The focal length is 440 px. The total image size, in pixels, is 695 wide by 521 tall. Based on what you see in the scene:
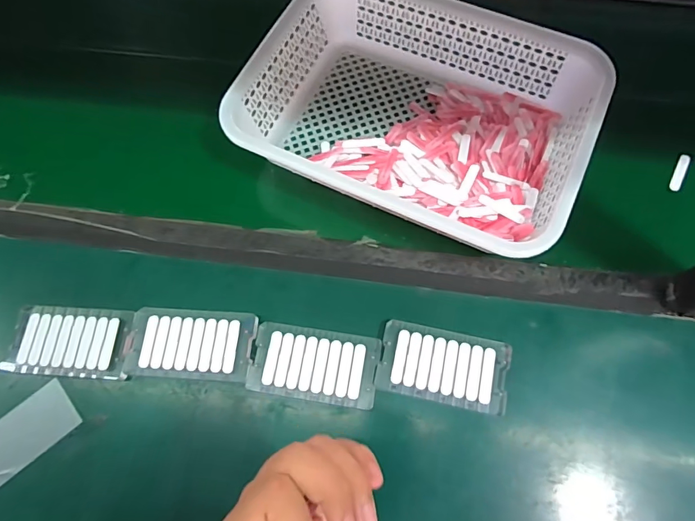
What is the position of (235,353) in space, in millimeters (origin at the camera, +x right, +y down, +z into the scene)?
(-109, 91, 439)

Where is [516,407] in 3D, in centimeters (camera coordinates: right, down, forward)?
(15.9, 13.8, 41.1)

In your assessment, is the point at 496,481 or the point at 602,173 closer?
the point at 496,481

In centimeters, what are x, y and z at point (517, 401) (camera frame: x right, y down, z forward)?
(16.0, 13.3, 41.2)

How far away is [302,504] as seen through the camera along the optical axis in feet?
0.723

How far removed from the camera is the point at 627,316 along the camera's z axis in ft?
1.416

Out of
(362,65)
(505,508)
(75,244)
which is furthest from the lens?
(362,65)

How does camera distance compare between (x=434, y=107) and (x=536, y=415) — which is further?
(x=434, y=107)

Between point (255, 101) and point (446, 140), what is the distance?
221 millimetres

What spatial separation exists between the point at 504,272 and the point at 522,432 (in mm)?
158

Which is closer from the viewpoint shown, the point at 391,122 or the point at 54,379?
the point at 54,379

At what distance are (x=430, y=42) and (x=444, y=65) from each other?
0.033 metres

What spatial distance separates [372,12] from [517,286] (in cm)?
37.2

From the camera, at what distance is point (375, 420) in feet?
1.364

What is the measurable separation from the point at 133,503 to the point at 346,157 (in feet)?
1.350

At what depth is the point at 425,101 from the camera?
0.550 m

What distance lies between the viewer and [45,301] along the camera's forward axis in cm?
49.1

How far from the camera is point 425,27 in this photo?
1.734ft

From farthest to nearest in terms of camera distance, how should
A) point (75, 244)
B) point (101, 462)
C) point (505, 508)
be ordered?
point (75, 244) → point (101, 462) → point (505, 508)

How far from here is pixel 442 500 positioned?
15.42 inches

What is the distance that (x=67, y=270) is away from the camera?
1.629ft

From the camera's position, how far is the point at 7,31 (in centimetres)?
69.8

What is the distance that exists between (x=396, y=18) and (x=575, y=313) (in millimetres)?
397
